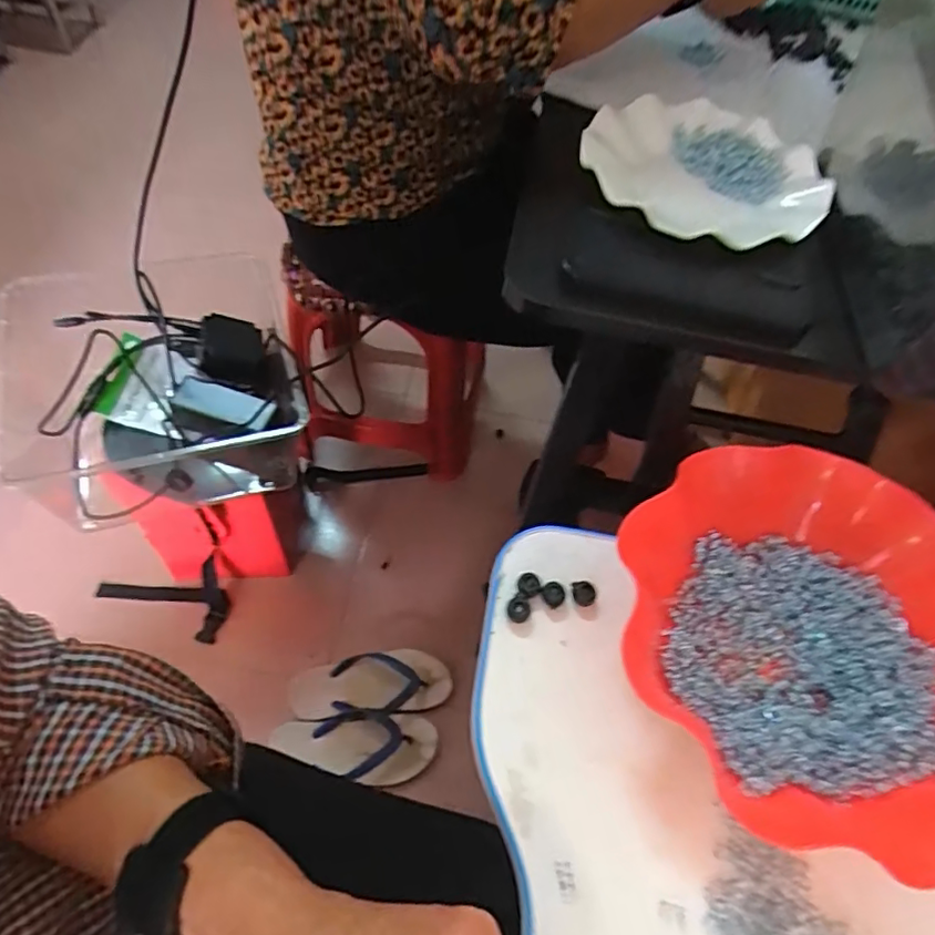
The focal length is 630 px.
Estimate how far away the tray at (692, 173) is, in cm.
46.7
